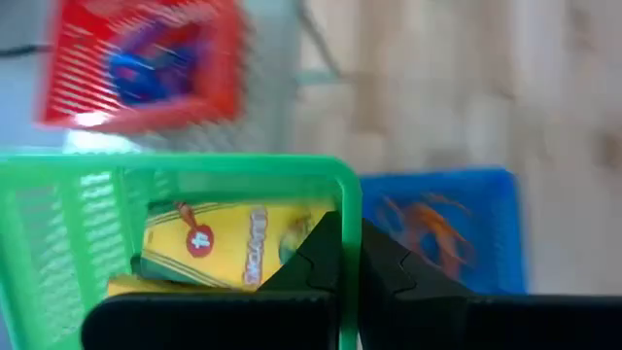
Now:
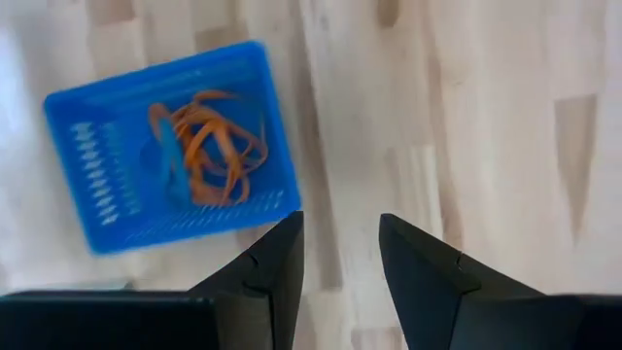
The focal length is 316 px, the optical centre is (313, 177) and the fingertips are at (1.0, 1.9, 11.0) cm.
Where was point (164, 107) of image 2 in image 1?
[393, 202]
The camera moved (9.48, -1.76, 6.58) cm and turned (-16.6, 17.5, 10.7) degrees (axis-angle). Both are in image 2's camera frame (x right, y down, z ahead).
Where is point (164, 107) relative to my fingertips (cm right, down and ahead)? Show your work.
Same point in image 1: (393, 202)
Lens distortion: small
With the camera's turn undone = (393, 202) rotated by (16.6, -17.5, -10.7) degrees = (290, 104)
Parallax in x = 290 − 164 = 126 px
Pixels from centre = 290 − 313 = -23 px
Depth = (focal length × move right − pixels from centre × move ahead) / parallax = (316 × 9.48 − (-23) × 6.58) / 126 = (2995.68 − (-151.34)) / 126 = 3147.02 / 126 = 25.0 cm
Right of the camera = (x − centre x) × depth / focal length = (164 − 313) × 25.0 / 316 = -11.8 cm
Down from the camera = (y − centre y) × depth / focal length = (107 − 177) × 25.0 / 316 = -5.5 cm
Offset = (right, down, depth) − fingertips = (-11.8, -5.5, 25.0) − (1.0, 1.9, 11.0) = (-12.8, -7.4, 14.0) cm
Between the fingers? no
